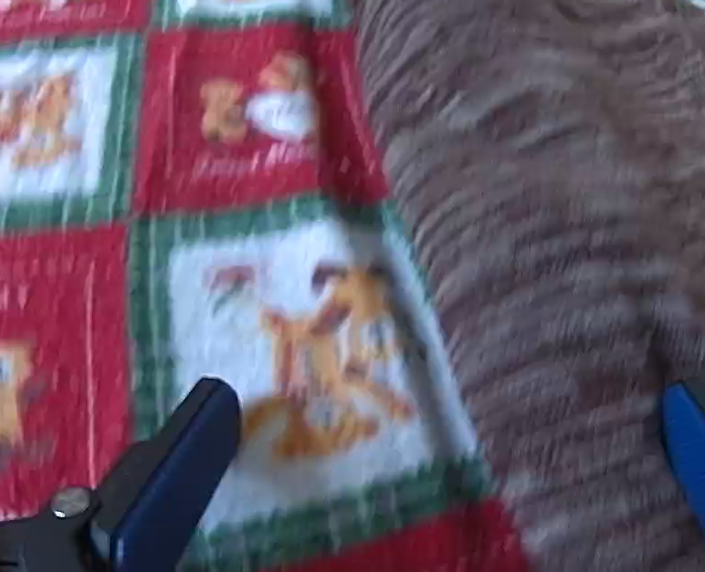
Prompt: Along the viewing direction, how far away is the spot at (152, 131)?
Response: Around 16.6 cm.

Prompt: In this picture, how far from the camera is the spot at (434, 395)?
Response: Around 13.1 cm.

Prompt: Distance of the spot at (516, 510) from the lens?
Response: Around 10.9 cm.

Prompt: What's the depth of the spot at (605, 554) in this frame?
Response: Around 9.5 cm.

Prompt: Depth-wise, which is further back, the spot at (235, 238) or the spot at (299, 108)?
Response: The spot at (299, 108).

